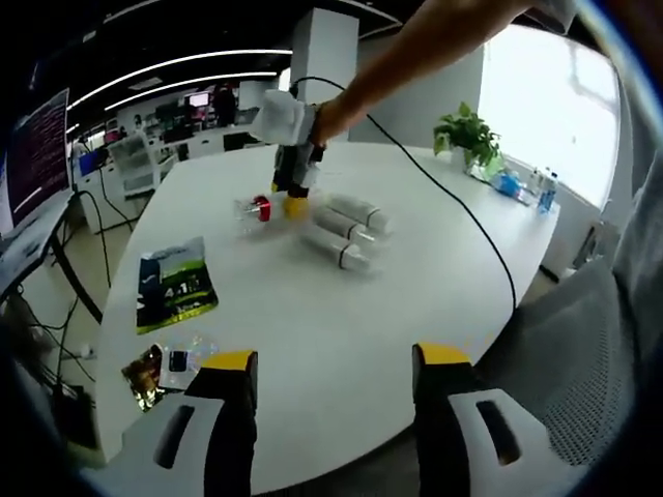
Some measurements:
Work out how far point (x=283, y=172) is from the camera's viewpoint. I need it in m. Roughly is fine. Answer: 0.3 m
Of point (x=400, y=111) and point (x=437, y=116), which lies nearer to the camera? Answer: point (x=437, y=116)
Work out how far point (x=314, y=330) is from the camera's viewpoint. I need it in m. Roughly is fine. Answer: 0.2 m
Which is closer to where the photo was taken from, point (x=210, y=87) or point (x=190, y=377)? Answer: point (x=190, y=377)
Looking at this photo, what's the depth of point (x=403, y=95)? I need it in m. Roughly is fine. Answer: 2.5 m
